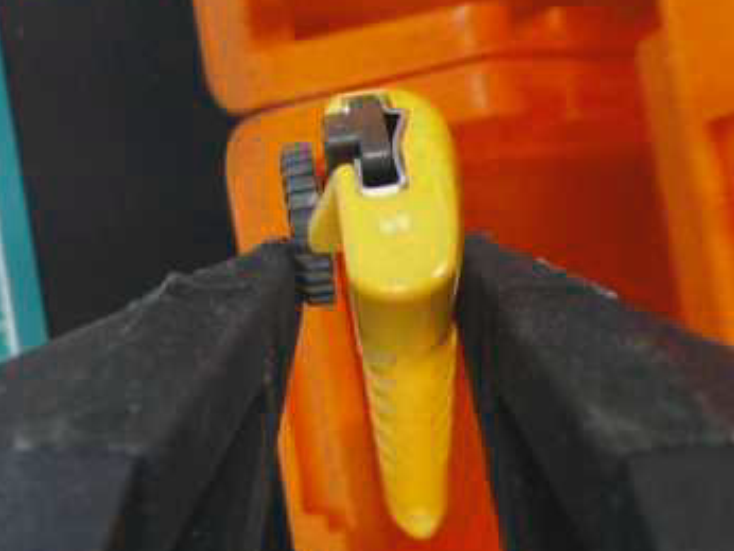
The distance between the lens and the orange bin at column 535, row 128 is 27 cm.
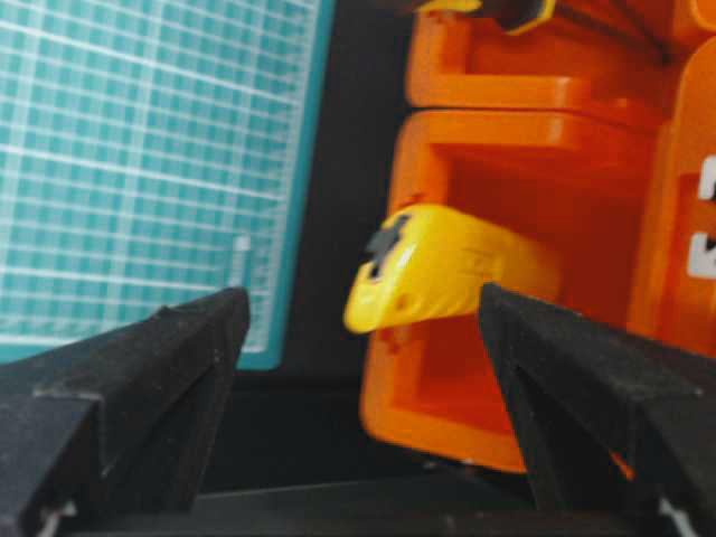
The distance between the lens and the cutter at column 442, row 270 is 22 cm.
